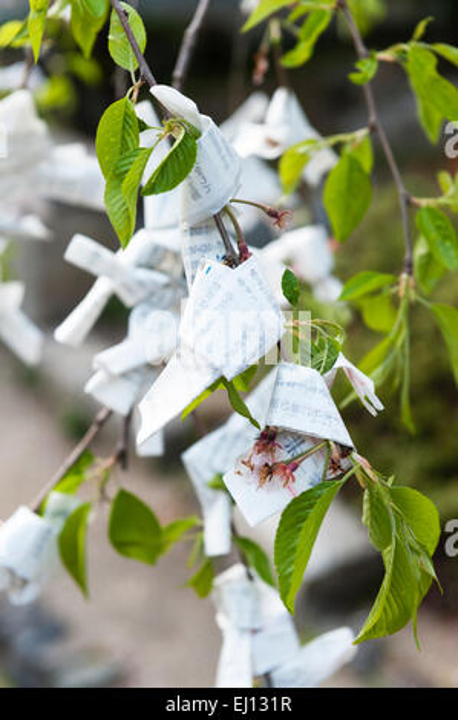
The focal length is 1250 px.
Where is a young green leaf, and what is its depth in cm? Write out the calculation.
Location: (300, 536)
Edges: (282, 599), (320, 483)
Size in pixels = √((320 - 282)² + (599 - 483)²) = 122 px
Physical size ≈ 5.1 cm
Distance from the camera = focal length · physical size / size in pixels = 1250 · 5.1 / 122 = 52.3 cm
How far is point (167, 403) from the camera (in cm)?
49.9
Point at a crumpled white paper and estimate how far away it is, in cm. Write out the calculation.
Location: (213, 339)
Edges: (138, 443), (261, 274)
Size in pixels = √((261 - 138)² + (443 - 274)²) = 209 px
Physical size ≈ 8.4 cm
Distance from the camera = focal length · physical size / size in pixels = 1250 · 8.4 / 209 = 50.2 cm
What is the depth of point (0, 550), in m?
0.717
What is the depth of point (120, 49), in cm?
55.1
